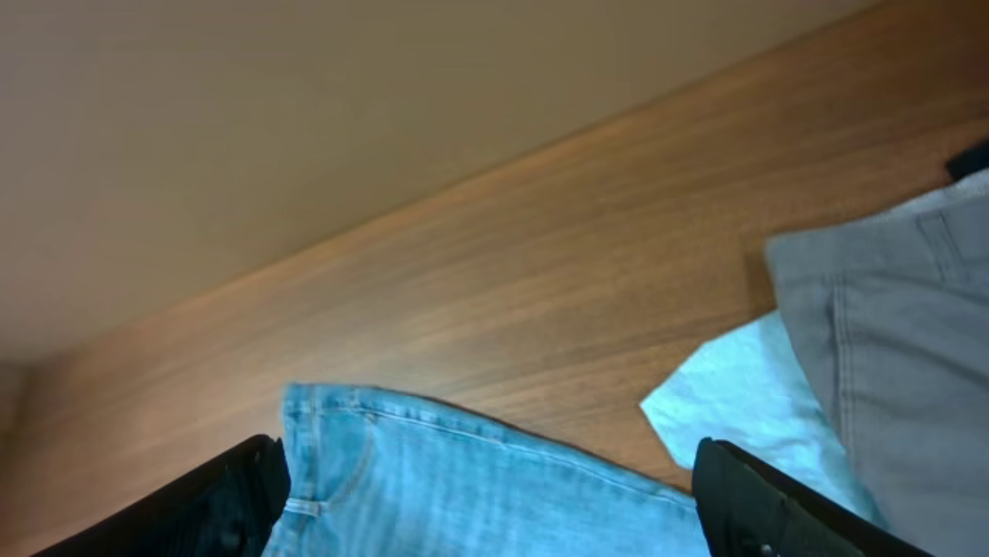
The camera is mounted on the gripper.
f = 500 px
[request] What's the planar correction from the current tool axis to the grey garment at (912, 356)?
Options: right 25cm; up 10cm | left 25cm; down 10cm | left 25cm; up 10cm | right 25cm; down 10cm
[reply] right 25cm; down 10cm
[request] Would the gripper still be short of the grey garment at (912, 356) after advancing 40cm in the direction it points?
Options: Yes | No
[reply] No
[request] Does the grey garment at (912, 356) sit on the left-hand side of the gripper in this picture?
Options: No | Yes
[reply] No
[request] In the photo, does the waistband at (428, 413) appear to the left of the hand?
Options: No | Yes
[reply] Yes
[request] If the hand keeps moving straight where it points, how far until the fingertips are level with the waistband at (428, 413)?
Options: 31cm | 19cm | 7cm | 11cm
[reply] 31cm
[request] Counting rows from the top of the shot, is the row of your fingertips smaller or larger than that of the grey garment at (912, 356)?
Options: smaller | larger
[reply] larger
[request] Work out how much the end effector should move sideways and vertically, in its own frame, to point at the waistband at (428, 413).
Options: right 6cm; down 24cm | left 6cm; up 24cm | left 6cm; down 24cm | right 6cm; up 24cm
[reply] left 6cm; down 24cm
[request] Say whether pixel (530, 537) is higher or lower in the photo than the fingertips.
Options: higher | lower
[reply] lower
